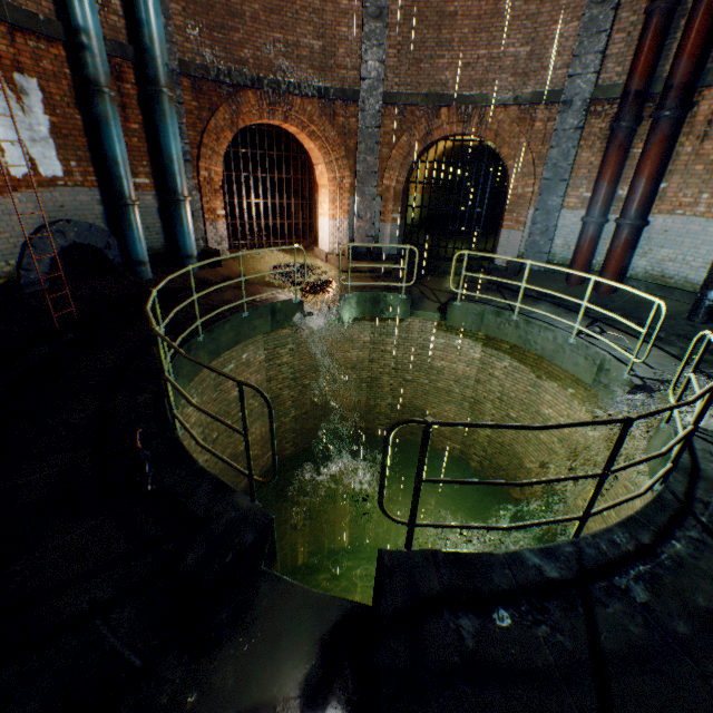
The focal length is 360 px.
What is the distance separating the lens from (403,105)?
10.5 m

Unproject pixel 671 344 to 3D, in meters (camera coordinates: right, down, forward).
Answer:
(6.19, -0.23, 7.01)

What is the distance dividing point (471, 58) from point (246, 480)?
13075 millimetres

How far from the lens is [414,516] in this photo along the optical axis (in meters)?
2.71

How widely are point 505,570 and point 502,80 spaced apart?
1185 centimetres

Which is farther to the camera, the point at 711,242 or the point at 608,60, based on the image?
the point at 608,60

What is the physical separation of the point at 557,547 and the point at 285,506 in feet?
33.5

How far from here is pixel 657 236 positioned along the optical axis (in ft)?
27.9

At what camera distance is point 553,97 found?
364 inches

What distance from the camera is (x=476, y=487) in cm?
1087

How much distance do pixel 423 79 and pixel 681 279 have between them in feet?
27.9

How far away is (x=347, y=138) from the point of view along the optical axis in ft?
35.3

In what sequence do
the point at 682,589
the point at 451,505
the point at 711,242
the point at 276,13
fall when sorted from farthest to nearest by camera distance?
the point at 451,505 > the point at 276,13 > the point at 711,242 > the point at 682,589

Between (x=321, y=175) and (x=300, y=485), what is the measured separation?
33.1 feet

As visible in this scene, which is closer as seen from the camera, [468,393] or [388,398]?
[468,393]

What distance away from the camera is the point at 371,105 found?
33.8ft

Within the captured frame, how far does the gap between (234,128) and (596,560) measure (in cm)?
1149

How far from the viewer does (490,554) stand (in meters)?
2.83

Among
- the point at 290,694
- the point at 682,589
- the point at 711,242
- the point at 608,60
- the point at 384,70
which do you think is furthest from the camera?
the point at 384,70

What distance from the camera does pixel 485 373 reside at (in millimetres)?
9617

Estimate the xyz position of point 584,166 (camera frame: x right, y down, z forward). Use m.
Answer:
(5.99, -5.00, 9.38)

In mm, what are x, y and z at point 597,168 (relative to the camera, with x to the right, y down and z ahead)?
(6211, -4834, 9180)

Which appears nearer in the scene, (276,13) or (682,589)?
(682,589)
